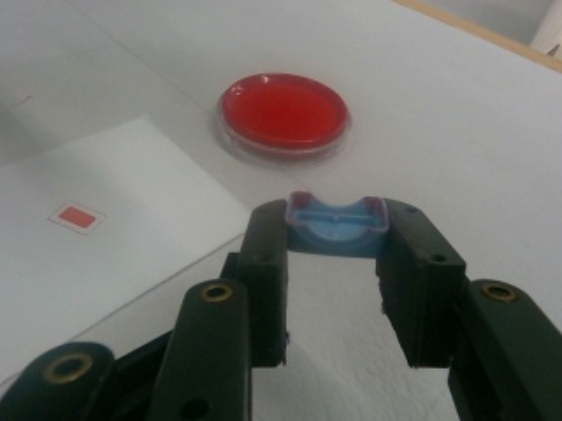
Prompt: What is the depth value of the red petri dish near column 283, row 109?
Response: 9.0 in.

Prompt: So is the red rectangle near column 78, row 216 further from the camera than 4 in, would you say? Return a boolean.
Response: True

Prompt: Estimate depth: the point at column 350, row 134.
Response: 9.4 in.

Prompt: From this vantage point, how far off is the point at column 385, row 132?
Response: 9.6 in.

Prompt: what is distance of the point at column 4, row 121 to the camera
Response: 8.6 in.

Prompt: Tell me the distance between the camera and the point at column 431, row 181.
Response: 8.5 in.

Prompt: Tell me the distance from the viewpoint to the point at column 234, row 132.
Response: 8.3 in.

